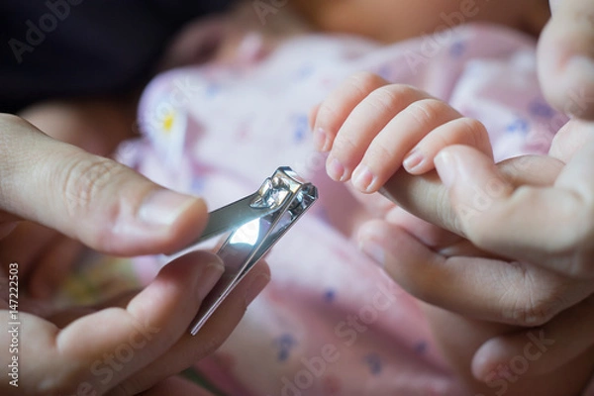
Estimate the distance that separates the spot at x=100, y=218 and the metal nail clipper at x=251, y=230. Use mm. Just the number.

44

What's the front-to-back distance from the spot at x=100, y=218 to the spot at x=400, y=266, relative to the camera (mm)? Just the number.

54

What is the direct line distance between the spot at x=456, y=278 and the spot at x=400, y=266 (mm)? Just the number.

19

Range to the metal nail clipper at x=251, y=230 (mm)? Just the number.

264

